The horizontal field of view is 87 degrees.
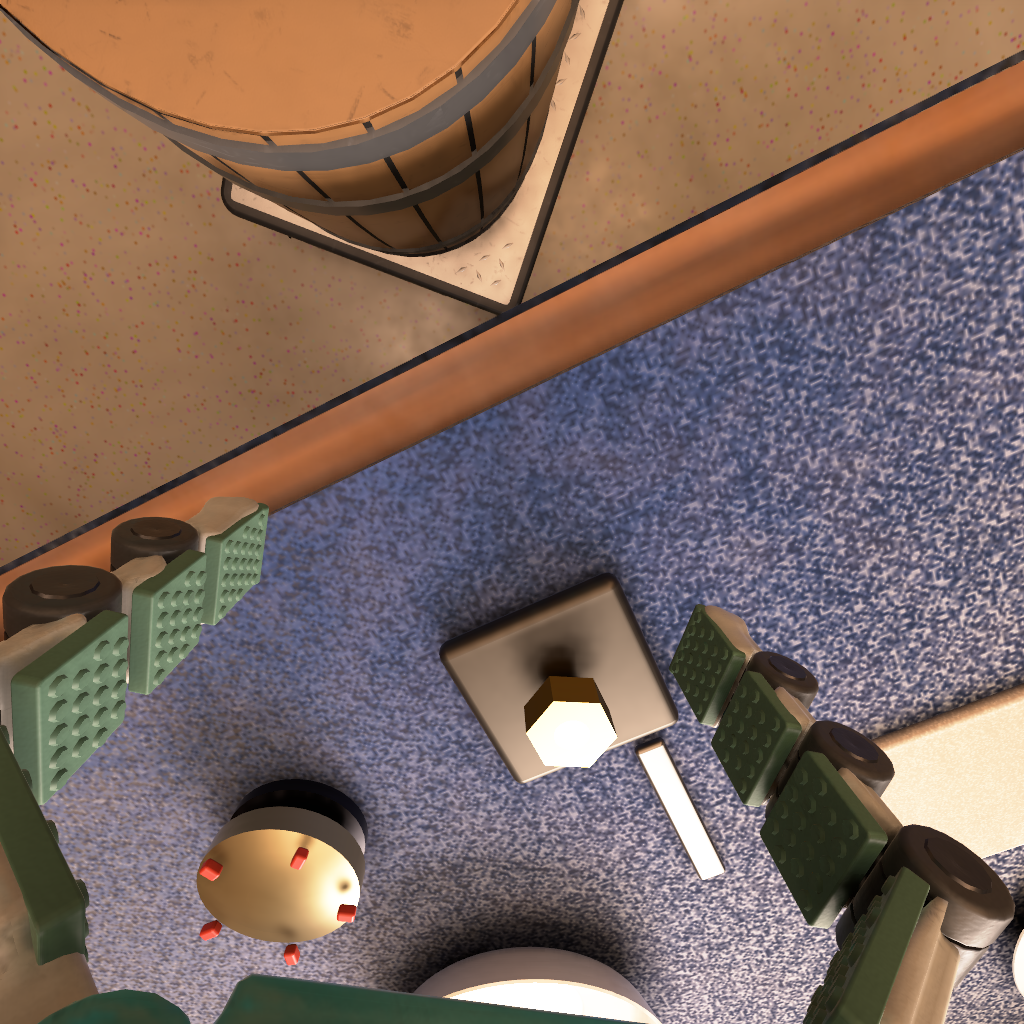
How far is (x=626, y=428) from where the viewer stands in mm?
328

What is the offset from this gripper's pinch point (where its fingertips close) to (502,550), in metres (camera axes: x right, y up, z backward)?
(0.002, -0.003, -0.205)

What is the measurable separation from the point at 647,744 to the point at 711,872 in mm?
146

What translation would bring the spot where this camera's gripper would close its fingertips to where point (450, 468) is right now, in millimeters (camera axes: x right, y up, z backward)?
(-30, 48, -185)

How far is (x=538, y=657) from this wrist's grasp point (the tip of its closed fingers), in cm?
22.2

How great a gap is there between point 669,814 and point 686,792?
2.4 cm

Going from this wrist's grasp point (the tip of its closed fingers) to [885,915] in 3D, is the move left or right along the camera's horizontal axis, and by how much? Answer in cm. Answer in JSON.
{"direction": "right", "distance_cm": 5.7}

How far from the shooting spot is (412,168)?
0.38 metres

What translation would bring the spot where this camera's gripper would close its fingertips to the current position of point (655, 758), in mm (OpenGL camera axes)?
(115, -163, -257)

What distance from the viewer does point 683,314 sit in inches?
12.19

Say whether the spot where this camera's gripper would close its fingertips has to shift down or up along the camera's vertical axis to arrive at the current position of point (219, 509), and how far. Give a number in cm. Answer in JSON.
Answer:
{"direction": "up", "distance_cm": 2.2}

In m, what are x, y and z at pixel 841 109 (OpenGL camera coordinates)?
(0.567, 0.692, -0.930)

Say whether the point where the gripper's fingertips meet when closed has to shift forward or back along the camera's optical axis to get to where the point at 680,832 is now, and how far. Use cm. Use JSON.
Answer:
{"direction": "forward", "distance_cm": 28.3}

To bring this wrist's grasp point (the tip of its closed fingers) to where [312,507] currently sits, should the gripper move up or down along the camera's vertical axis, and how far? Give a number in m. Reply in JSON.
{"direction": "up", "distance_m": 0.024}

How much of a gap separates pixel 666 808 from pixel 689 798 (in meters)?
0.02

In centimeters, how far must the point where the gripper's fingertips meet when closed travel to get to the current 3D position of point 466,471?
19.3

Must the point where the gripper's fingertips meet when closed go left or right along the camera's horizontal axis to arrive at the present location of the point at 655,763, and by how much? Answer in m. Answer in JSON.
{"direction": "right", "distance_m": 0.116}

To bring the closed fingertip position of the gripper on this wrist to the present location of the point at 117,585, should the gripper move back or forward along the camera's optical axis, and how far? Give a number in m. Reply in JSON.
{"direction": "back", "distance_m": 0.058}

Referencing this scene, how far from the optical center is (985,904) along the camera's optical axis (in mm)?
76

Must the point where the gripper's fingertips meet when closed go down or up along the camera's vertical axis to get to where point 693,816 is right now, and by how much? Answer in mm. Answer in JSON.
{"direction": "down", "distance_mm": 218}
